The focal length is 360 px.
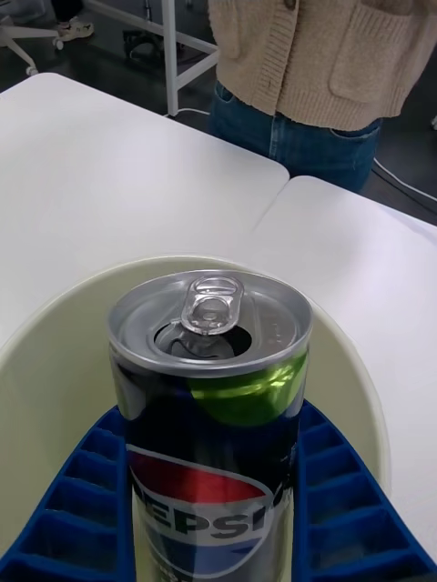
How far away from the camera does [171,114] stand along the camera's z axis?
2.066 m

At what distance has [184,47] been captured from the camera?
247.6 cm

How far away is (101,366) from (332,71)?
501 millimetres

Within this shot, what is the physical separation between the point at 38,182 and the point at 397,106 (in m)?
0.592

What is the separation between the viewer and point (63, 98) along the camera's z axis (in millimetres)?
730

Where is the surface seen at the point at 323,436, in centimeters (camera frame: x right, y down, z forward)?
(3.5, 4.8, 11.9)

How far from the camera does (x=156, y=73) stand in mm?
2366

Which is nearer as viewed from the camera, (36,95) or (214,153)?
(214,153)

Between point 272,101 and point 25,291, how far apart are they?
459 mm

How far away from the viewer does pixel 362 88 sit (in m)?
0.509

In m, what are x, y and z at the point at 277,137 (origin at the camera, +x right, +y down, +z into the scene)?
(0.104, -0.271, 0.621)

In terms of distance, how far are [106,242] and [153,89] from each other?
2.130 meters

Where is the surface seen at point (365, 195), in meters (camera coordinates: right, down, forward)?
(0.755, -0.500, 1.816)

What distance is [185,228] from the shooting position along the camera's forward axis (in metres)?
0.549

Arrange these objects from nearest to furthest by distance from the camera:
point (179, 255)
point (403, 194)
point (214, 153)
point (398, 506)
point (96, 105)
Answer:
1. point (179, 255)
2. point (398, 506)
3. point (214, 153)
4. point (96, 105)
5. point (403, 194)

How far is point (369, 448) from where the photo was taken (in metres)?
0.182

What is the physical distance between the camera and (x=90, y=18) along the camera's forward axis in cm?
282.3

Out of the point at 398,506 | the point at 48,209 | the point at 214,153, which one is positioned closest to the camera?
the point at 398,506

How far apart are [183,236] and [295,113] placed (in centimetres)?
26.2

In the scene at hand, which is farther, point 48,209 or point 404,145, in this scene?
point 404,145

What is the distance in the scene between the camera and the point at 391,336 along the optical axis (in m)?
0.461

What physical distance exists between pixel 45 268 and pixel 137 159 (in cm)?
26.2

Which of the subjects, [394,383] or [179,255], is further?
[394,383]
